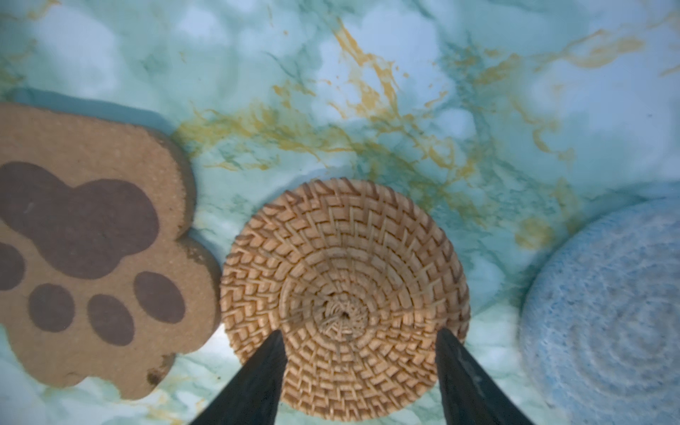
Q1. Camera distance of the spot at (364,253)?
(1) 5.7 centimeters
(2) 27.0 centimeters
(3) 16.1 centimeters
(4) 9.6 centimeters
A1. 4

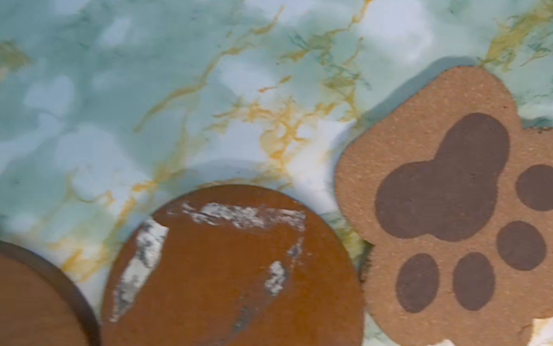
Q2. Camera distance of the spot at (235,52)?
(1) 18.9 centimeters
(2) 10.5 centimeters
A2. 1

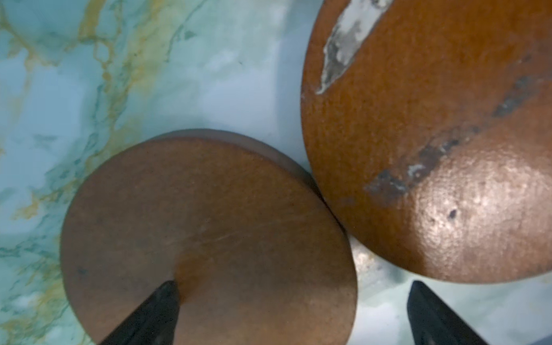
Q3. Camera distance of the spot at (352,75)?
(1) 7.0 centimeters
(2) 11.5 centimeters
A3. 1

